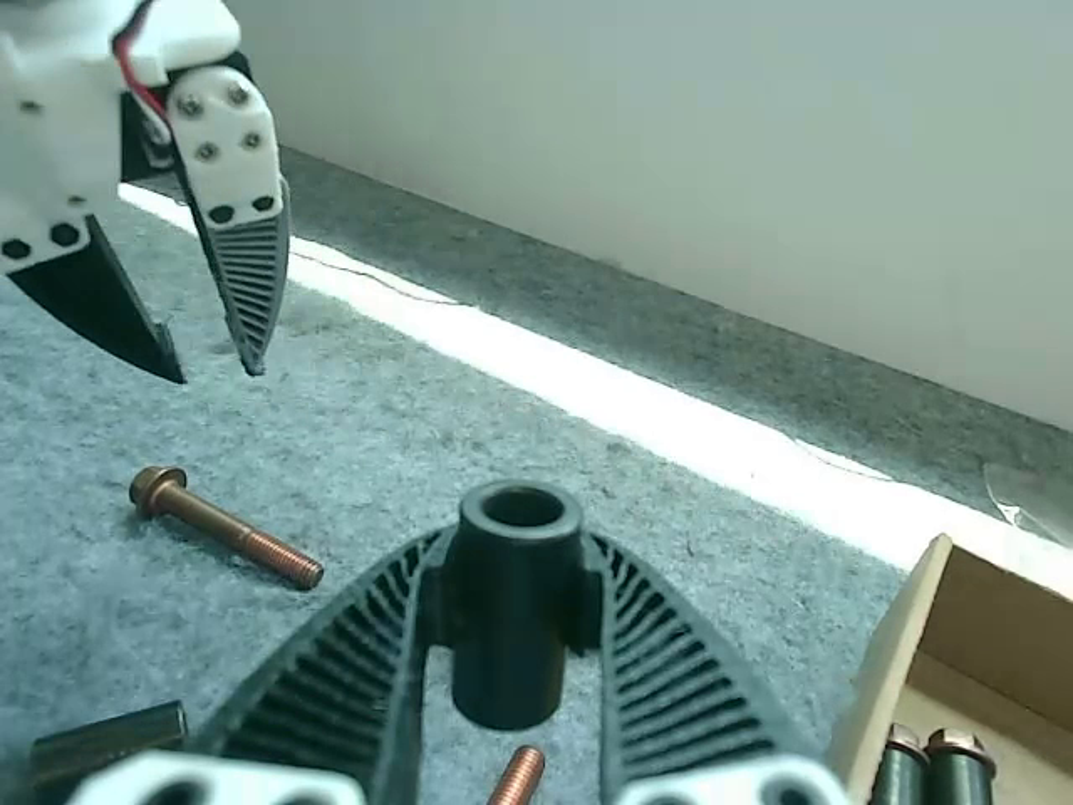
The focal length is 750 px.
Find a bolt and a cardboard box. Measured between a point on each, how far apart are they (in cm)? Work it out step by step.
Bolt: pixel (158, 487), depth ≈ 26.7 cm
Cardboard box: pixel (969, 649), depth ≈ 26.6 cm
Offset across the image ≈ 29.1 cm
Depth offset = 26.7 - 26.6 = 0.1 cm
Distance = √(offset across the image² + depth offset²) = √(29.1² + 0.1²) = 29.1 cm
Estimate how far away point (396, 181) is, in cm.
55.7
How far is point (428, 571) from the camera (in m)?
0.115
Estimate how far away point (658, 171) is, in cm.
46.3
